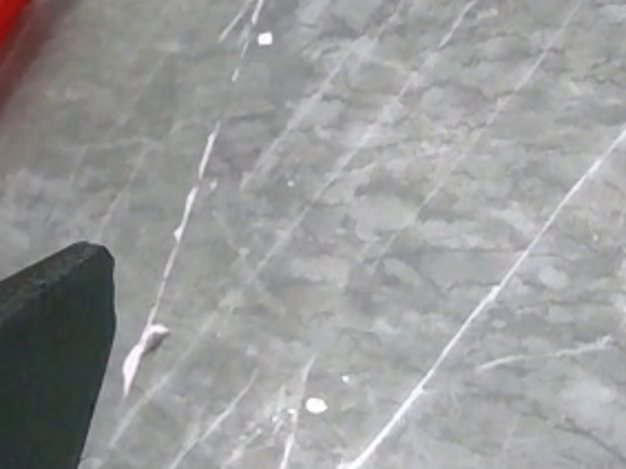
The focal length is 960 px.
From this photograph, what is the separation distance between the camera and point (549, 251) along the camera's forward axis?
1.011 feet

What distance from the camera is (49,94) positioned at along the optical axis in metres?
0.445

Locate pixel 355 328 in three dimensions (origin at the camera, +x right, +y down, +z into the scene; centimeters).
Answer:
(1.6, 3.3, 34.5)

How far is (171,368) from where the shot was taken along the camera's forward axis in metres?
0.388

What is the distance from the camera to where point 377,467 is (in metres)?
0.334

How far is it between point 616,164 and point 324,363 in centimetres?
12.6

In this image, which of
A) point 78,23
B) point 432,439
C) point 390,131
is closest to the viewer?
point 432,439

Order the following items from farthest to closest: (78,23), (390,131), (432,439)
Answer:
(78,23), (390,131), (432,439)

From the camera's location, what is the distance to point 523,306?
31.1cm

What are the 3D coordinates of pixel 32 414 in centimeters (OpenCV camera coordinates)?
(-3.4, 2.2, 12.4)

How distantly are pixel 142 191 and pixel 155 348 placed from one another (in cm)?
6.4

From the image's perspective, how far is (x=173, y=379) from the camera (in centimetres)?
38.6

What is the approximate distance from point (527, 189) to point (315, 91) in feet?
0.313

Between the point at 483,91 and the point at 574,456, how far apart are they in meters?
0.124

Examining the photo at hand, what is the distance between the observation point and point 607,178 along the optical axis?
30.0cm

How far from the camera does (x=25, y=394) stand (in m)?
0.122

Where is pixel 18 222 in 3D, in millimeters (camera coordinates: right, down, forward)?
(-129, -7, 445)

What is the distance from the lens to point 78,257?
0.140 metres

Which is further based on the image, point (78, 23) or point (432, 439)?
point (78, 23)

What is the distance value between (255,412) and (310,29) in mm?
145

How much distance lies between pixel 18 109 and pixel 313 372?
201 millimetres

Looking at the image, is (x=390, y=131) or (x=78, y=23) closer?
(x=390, y=131)
